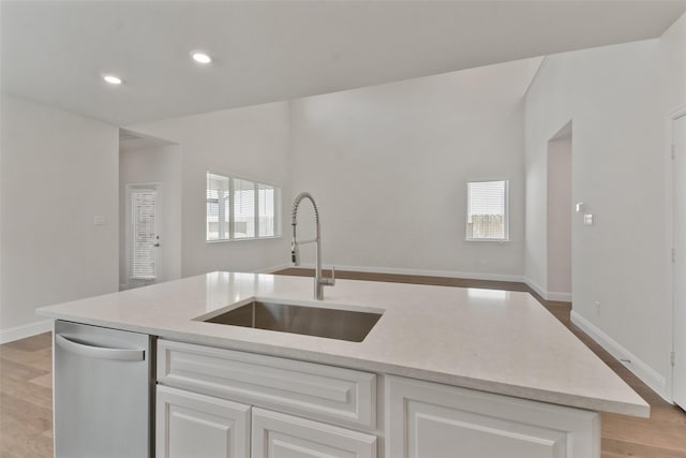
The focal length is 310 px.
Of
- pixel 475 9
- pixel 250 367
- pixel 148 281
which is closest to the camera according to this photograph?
pixel 250 367

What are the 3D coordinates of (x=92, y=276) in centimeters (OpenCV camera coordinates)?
(-324, 61, 399)

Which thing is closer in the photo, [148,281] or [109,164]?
[109,164]

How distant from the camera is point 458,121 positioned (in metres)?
6.71

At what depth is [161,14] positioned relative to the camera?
1937mm

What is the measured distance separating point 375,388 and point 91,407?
3.69ft

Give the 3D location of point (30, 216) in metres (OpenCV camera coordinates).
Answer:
(-3.37, -0.14, 3.33)

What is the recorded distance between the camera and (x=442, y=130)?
6840 mm

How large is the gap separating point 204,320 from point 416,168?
6489 mm

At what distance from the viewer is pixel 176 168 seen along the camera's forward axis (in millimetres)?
5051

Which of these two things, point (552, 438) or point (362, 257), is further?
point (362, 257)

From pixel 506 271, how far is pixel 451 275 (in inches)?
42.2

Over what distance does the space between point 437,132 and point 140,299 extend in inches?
265

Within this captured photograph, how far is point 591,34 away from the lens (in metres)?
2.08

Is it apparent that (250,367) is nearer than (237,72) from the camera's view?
Yes

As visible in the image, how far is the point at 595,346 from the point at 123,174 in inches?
281

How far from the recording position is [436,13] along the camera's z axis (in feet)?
6.22

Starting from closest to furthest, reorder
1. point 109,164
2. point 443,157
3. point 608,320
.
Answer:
point 608,320, point 109,164, point 443,157

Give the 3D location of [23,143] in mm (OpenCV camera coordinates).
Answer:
(-3384, -907, 3266)

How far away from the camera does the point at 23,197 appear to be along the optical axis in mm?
3258

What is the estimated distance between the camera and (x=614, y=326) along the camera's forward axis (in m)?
2.77

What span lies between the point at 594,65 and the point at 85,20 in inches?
173

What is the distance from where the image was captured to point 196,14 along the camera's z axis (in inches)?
76.4
